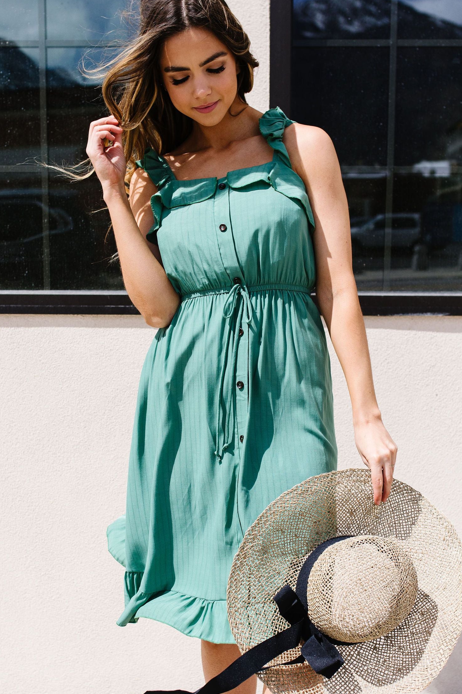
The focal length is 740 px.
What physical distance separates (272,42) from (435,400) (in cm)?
129

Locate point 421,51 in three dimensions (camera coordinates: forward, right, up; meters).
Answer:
(2.51, 0.64, 0.98)

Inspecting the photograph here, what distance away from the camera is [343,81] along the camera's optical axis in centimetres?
251

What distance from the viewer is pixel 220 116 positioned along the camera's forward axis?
5.72ft

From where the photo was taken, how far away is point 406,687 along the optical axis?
1.46 metres

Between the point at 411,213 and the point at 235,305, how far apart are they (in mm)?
1095

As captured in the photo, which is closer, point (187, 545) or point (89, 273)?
point (187, 545)

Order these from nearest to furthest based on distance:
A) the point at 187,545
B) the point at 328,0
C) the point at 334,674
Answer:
the point at 334,674, the point at 187,545, the point at 328,0

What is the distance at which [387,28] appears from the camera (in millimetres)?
2499

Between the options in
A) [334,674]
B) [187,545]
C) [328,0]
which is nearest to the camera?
[334,674]

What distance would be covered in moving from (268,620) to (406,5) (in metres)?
2.02

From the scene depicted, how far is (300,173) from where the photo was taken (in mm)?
1745

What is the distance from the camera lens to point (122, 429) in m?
2.51

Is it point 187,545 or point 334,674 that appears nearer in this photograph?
point 334,674

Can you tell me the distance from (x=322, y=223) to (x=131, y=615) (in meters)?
1.04

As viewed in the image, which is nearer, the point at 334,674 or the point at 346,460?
the point at 334,674

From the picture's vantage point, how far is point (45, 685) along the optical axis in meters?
2.55

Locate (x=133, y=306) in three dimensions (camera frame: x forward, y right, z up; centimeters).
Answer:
(246, -32, 13)

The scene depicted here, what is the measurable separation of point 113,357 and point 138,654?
1.04 metres

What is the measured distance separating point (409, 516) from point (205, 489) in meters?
0.46

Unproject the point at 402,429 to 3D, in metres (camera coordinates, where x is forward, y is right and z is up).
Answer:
(2.52, 0.59, -0.28)

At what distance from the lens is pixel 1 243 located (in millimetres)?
2571

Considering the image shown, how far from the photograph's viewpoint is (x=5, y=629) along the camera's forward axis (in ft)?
8.38
